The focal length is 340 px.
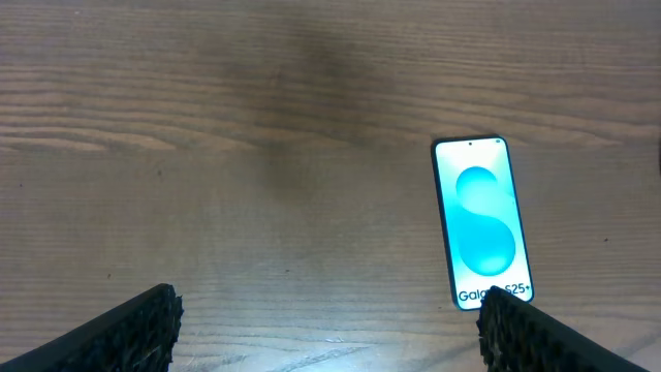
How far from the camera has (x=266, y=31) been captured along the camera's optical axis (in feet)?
1.085

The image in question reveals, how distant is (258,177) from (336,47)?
152mm

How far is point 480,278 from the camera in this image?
30.4 cm

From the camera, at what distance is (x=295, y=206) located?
1.005 feet

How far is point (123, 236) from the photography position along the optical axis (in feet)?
0.946

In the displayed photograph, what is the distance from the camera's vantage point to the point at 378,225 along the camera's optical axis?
1.019 ft

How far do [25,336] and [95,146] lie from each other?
16.4 cm

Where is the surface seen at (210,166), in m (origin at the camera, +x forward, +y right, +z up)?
(0.305, -0.111, 0.018)

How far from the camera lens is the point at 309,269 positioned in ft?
0.981

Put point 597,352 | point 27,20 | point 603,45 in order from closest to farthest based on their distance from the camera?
point 597,352 → point 27,20 → point 603,45

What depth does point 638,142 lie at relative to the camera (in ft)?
1.149

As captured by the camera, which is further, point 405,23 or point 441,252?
point 405,23

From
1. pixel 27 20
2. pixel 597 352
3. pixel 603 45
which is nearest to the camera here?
pixel 597 352

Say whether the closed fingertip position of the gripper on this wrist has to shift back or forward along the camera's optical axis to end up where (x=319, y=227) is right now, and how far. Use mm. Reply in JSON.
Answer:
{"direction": "forward", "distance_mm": 210}

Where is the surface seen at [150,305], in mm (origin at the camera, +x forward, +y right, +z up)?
(81, -44, -29)

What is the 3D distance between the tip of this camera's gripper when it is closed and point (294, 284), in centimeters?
21.0

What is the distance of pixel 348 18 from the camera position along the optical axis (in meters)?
0.342

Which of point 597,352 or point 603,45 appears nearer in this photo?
point 597,352

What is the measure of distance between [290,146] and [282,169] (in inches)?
0.94

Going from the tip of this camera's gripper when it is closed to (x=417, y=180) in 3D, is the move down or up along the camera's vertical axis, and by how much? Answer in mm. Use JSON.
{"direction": "up", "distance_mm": 40}

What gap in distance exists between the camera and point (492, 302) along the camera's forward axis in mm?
90

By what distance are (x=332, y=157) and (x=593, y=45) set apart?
1.042ft

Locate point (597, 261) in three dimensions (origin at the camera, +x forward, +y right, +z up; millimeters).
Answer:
(325, 259, -74)

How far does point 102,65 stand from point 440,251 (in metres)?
0.360

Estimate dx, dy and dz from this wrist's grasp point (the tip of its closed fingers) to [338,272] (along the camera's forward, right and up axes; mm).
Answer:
(205, 6, -43)

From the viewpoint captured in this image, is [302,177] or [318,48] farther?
[318,48]

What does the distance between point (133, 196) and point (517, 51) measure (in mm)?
408
